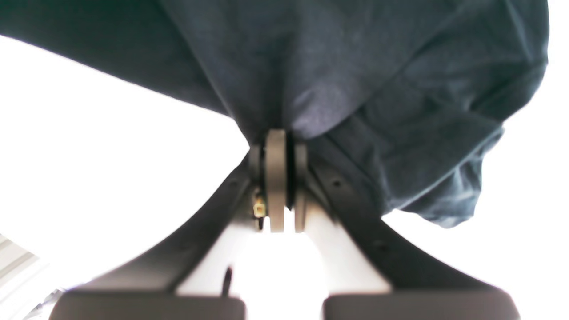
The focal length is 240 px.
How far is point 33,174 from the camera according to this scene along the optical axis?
189mm

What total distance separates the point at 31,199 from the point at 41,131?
2.29 inches

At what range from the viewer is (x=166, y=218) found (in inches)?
7.83

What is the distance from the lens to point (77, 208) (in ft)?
0.645

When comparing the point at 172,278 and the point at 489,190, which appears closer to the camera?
the point at 172,278

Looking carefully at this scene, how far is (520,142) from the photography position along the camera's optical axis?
196mm

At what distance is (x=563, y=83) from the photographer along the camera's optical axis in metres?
0.185

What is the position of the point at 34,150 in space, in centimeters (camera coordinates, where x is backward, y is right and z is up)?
(-18.5, -19.3, 0.8)

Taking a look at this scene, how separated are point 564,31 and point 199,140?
286 millimetres

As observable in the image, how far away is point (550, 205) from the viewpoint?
8.23 inches

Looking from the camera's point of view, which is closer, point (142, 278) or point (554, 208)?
point (142, 278)

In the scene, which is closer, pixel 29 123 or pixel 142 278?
pixel 142 278

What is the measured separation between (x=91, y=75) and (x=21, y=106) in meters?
0.060

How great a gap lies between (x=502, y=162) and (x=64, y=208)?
362 millimetres

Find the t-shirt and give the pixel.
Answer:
(355, 66)

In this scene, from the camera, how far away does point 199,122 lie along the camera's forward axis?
0.184 meters

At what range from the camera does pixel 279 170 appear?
0.097m

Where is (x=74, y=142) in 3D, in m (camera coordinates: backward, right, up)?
(-0.185, -0.161, 0.013)
